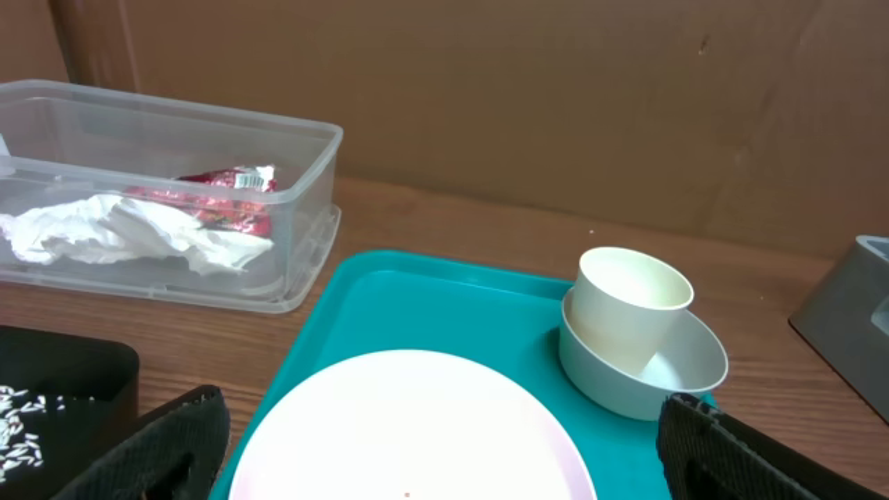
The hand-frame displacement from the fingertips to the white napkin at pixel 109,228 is 0.26 m to the left, 0.06 m down and 0.24 m forward.
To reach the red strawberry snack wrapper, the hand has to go left.
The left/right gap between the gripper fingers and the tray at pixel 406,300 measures 0.03 m to the left.
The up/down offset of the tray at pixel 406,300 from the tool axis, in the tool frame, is 0.14 m down.
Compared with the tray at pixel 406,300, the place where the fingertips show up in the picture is lower.
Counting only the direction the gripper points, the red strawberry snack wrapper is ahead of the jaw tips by 0.23 m.
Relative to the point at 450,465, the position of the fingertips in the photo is higher.
